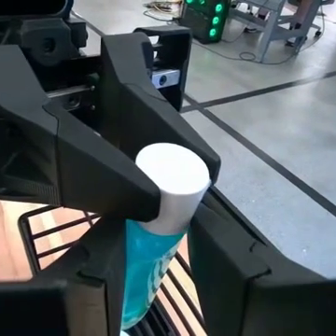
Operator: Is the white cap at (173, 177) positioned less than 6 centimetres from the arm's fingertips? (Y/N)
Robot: Y
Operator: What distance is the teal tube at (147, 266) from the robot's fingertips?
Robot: I'd put it at 0.018 metres.
